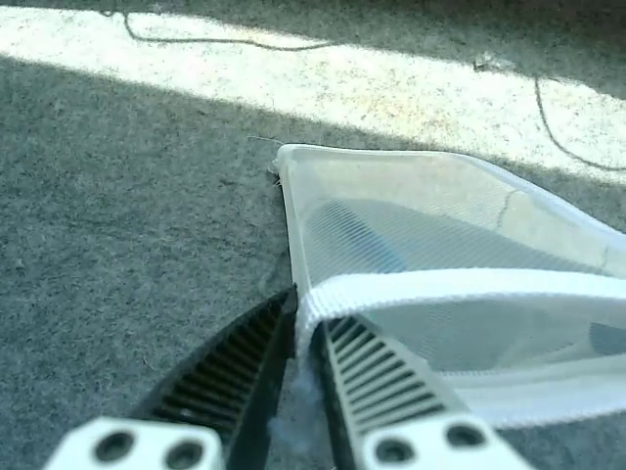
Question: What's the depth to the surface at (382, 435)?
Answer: In camera coordinates, the surface at (382, 435) has a depth of 2.9 in.

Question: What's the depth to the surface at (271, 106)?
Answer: In camera coordinates, the surface at (271, 106) has a depth of 12.4 in.

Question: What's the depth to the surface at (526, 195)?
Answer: In camera coordinates, the surface at (526, 195) has a depth of 11.8 in.

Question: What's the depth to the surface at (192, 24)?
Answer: In camera coordinates, the surface at (192, 24) has a depth of 13.0 in.

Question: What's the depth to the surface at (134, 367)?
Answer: In camera coordinates, the surface at (134, 367) has a depth of 10.5 in.

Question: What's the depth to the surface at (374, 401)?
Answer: In camera coordinates, the surface at (374, 401) has a depth of 3.4 in.

